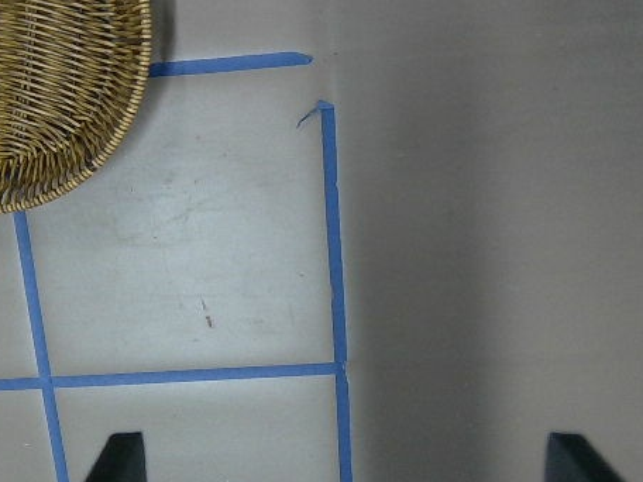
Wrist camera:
> I'd like to know which is nearer the camera: the point at <639, 28> or the point at <227, 415>.
The point at <639, 28>.
> I'd like to know which is nearer the camera: the point at <449, 68> or the point at <584, 460>.
The point at <584, 460>.
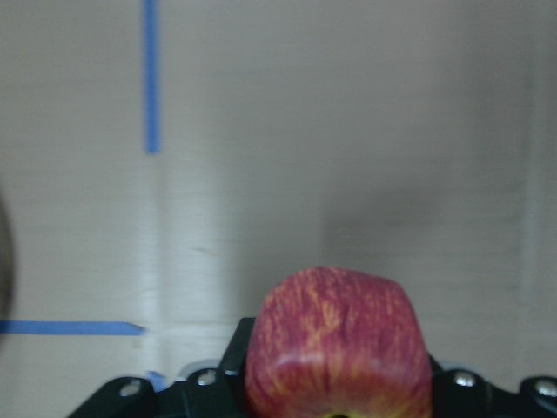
> I'd like to know which is nearer the camera: the point at <14, 131> or the point at <276, 313>.
The point at <276, 313>.
> I'd like to know which is nearer the camera: the point at <299, 103> or the point at <12, 386>.
The point at <299, 103>.
